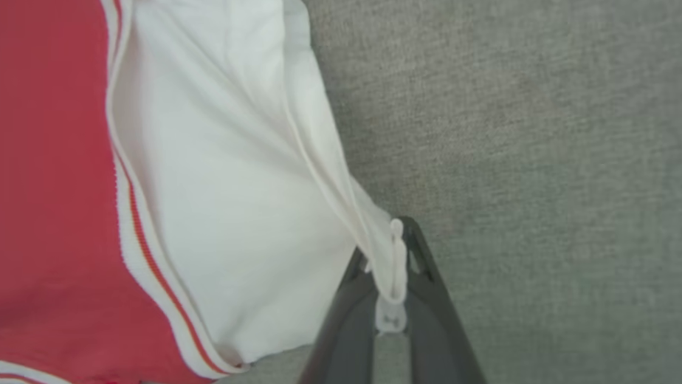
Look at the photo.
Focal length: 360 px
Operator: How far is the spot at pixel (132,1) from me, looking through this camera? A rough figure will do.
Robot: ~12 cm
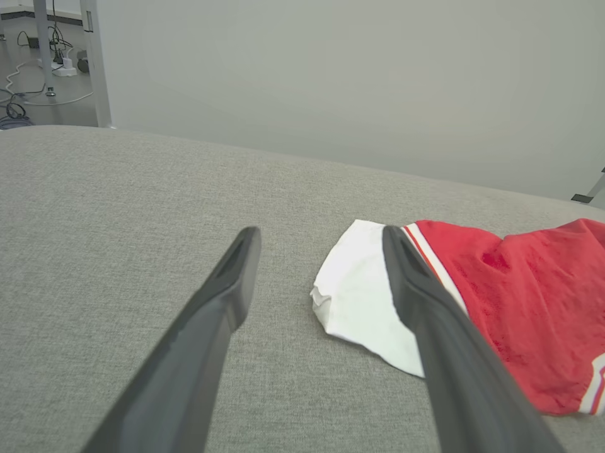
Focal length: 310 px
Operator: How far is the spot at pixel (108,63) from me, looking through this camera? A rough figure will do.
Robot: ~57 cm
